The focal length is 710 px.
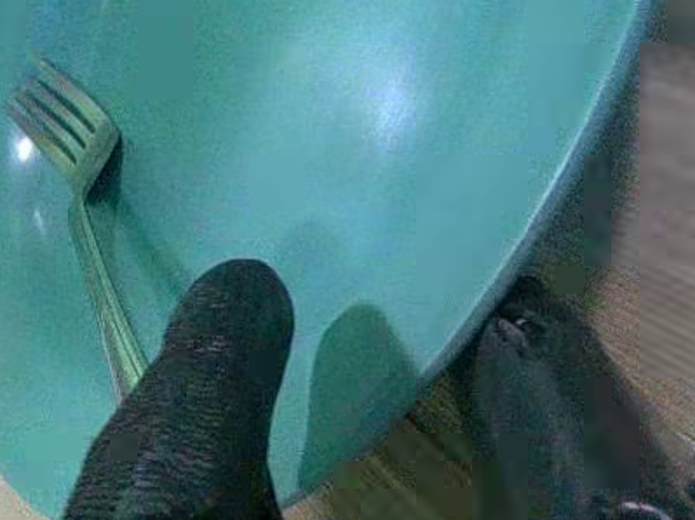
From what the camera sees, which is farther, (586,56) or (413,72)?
(413,72)

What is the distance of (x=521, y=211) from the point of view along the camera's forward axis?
0.259 feet

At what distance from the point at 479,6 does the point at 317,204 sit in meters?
0.045

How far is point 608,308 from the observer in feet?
0.355

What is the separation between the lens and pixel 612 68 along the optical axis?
73mm

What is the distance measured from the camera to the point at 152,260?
0.550ft

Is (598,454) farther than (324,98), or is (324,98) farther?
(324,98)

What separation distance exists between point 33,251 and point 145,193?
49 mm

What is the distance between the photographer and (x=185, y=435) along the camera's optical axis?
0.065m

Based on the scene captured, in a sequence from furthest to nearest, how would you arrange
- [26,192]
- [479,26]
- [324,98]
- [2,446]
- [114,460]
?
[26,192] > [2,446] > [324,98] > [479,26] > [114,460]

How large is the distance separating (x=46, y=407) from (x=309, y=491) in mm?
96

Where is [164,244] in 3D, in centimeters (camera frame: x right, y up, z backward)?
(-4.4, 0.4, -16.6)

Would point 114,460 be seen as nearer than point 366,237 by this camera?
Yes

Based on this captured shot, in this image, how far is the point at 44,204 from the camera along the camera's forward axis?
0.674ft

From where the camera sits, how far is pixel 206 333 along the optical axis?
7.8 centimetres

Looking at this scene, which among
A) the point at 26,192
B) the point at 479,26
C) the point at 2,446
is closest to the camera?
the point at 479,26

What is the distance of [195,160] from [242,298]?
0.087 m

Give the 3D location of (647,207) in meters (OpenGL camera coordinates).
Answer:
(0.044, 0.008, -0.106)

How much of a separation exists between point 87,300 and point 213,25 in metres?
0.075

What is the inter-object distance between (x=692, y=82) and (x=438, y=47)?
0.039m

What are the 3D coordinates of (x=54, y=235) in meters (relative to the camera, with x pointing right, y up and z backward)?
(-0.085, 0.007, -0.200)

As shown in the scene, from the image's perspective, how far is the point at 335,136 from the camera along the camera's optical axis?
0.133 m

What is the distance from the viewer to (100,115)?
190 mm
